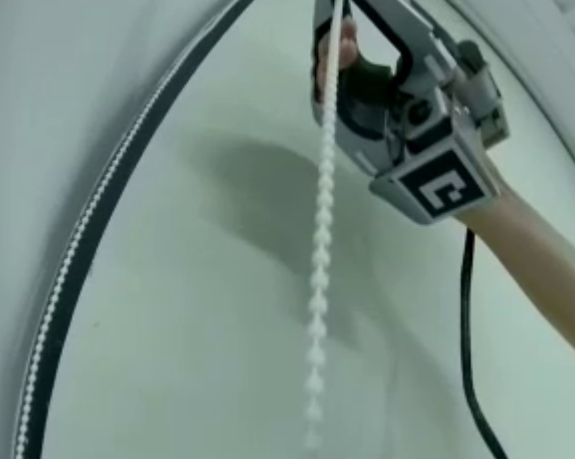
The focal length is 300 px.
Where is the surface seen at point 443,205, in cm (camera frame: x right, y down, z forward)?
(10.5, -2.1, 19.5)

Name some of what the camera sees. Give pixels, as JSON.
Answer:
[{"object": "beads", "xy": [317, 295]}]

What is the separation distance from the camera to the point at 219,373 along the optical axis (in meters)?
0.168

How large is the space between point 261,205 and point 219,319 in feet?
0.300

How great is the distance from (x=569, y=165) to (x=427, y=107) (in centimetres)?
147.4

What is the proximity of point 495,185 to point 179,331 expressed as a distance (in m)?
0.217

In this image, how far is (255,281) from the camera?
0.672 ft

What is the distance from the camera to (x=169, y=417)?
0.145 metres

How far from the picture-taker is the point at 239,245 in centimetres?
21.2

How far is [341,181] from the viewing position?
0.279 metres

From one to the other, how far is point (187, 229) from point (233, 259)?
3.6cm

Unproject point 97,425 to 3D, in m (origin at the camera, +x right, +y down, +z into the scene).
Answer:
(-0.108, 0.097, 0.128)

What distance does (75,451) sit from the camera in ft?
0.383

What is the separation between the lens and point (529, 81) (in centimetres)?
98.5

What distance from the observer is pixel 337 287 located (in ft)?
0.754

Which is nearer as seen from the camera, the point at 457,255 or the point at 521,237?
the point at 521,237

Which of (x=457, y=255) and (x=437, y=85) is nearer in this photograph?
(x=437, y=85)
